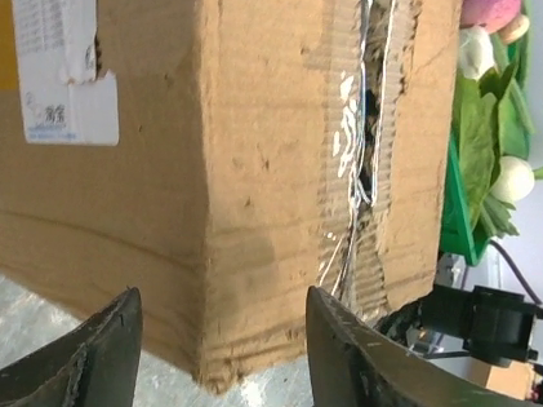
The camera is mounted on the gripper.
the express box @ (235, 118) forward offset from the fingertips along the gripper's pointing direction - 3 centimeters
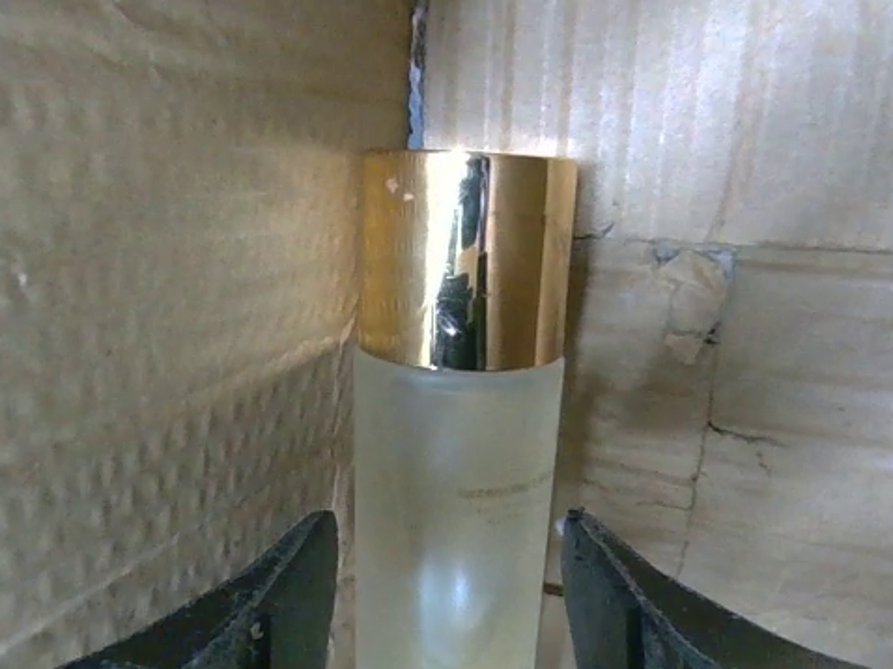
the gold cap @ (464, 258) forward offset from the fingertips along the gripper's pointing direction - 4 centimeters
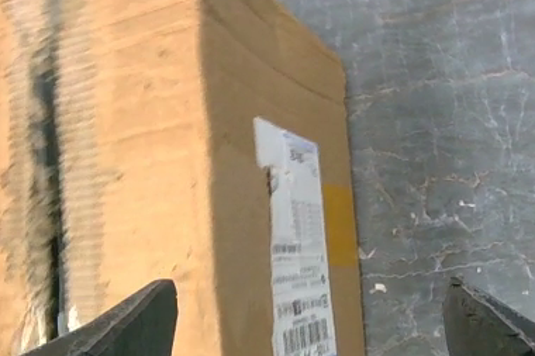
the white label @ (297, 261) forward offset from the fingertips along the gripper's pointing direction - 8 centimeters
